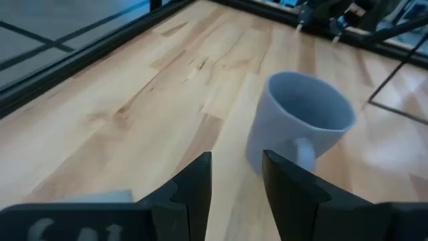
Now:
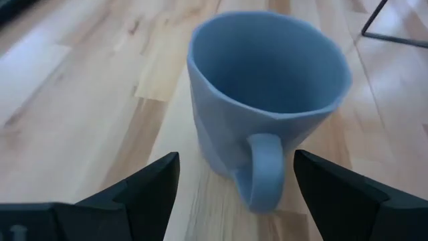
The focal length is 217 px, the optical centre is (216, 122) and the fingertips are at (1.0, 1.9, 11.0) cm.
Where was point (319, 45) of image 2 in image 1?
[338, 100]
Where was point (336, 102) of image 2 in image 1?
[346, 129]
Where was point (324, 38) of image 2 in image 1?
[341, 95]
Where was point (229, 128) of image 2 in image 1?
[284, 133]
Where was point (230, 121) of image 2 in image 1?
[284, 128]
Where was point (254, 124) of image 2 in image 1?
[298, 132]
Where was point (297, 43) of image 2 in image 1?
[324, 96]
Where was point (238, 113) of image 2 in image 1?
[290, 123]
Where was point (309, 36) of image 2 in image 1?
[332, 94]
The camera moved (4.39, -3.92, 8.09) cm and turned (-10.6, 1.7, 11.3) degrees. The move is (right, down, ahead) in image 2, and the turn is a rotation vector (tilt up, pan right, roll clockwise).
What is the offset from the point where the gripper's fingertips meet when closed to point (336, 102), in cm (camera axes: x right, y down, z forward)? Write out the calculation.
In image 1: (346, 129)
Lens distortion: small
With the camera's turn undone = (346, 129) rotated by (10.6, -1.7, -11.3) degrees = (335, 64)
Shift in y = 64 - 102 = -38 px
Pixels from centre = 64 - 122 = -58 px
Depth = (focal length * move down - pixels from centre * move ahead) / shift = (217 * (-3.92) - (-58) * 8.09) / (-38) = (-850.64 - (-469.22)) / (-38) = -381.42 / (-38) = 10.0 cm
Right of the camera = (x - centre x) * depth / focal length = (336 - 216) * 10.0 / 217 = 5.5 cm
Down from the camera = (y - centre y) * depth / focal length = (102 - 122) * 10.0 / 217 = -0.9 cm
Offset = (right, down, depth) - fingertips = (5.5, -0.9, 10.0) - (1.0, 1.9, 11.0) = (4.5, -2.8, -1.0) cm
Between the fingers? no
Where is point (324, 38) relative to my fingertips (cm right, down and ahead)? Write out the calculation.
In image 1: (341, 95)
Lens distortion: small
With the camera's turn undone = (341, 95) rotated by (10.6, -1.7, -11.3) degrees = (327, 29)
Shift in y = 29 - 38 = -9 px, too small to triangulate
Estimated depth ~ 12.7 cm
Right of the camera = (x - centre x) * depth / focal length = (324 - 216) * 12.7 / 217 = 6.3 cm
Down from the camera = (y - centre y) * depth / focal length = (38 - 122) * 12.7 / 217 = -4.9 cm
Offset = (right, down, depth) - fingertips = (6.3, -4.9, 12.7) - (1.0, 1.9, 11.0) = (5.3, -6.8, 1.7) cm
Between the fingers? no
